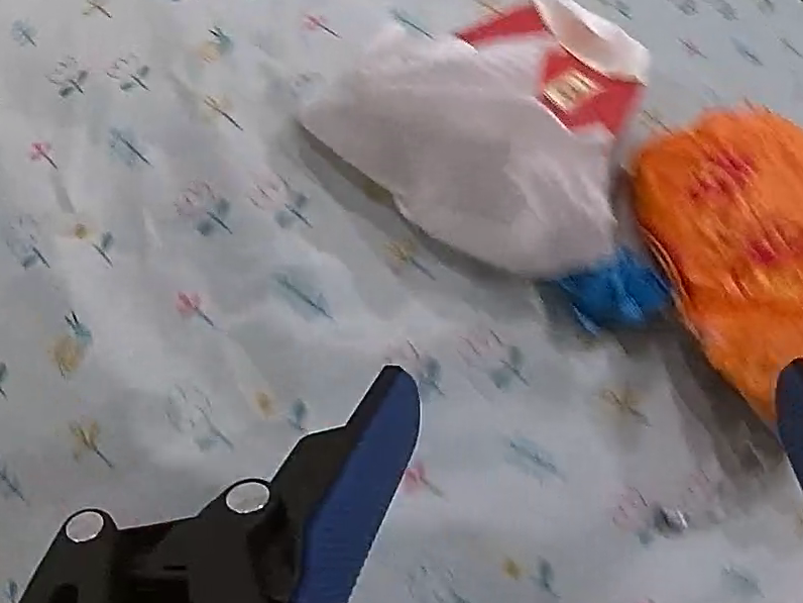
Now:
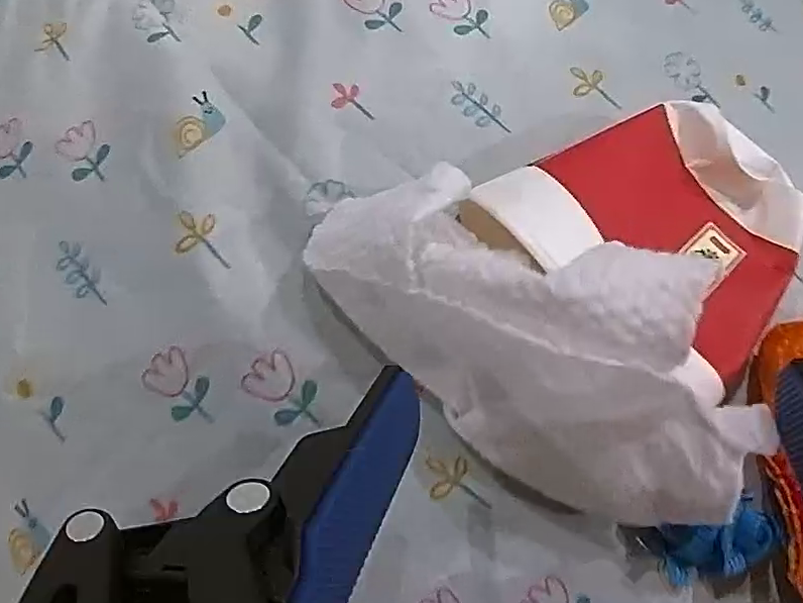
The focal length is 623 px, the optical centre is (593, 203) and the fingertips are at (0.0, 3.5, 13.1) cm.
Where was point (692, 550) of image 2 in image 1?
[593, 296]
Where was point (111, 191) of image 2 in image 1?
[151, 94]
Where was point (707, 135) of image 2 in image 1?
[566, 15]
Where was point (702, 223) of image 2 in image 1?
[566, 68]
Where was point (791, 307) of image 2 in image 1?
[646, 134]
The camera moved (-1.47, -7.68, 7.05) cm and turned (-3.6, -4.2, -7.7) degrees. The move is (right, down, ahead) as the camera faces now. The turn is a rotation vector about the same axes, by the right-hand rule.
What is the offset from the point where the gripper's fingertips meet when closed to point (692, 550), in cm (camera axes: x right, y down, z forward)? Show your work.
In image 1: (593, 296)
Lens distortion: too large to triangulate
Depth ~ 15.2 cm
Right of the camera ~ 2.8 cm
Down from the camera ~ 9.6 cm
Offset = (right, down, depth) - fingertips = (2.8, 9.6, 15.2) - (0.0, 3.5, 13.1) = (2.8, 6.1, 2.1) cm
Between the fingers? no
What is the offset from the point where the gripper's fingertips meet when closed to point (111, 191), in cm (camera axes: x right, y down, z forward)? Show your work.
In image 1: (151, 94)
Lens distortion: too large to triangulate
Depth ~ 14.1 cm
Right of the camera ~ -14.0 cm
Down from the camera ~ -0.4 cm
Offset = (right, down, depth) - fingertips = (-14.0, -0.4, 14.1) - (0.0, 3.5, 13.1) = (-14.0, -3.9, 1.0) cm
Between the fingers? no
